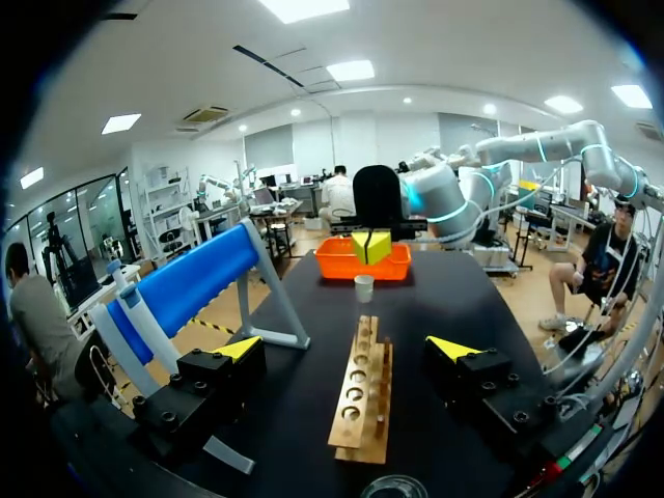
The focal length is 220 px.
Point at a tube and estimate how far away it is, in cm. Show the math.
Position in the image: (363, 288)
Edge pixels: (364, 275), (364, 302)
Size in the image = 302 - 275 = 27 px
Actual size ≈ 7.2 cm
Distance from the camera = focal length × actual size / size in the image = 220 × 7.2 / 27 = 58.7 cm
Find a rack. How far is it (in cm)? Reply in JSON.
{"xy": [357, 399], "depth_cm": 24.1}
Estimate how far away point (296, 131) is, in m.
5.028
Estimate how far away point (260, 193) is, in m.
2.255
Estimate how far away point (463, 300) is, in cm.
53.0
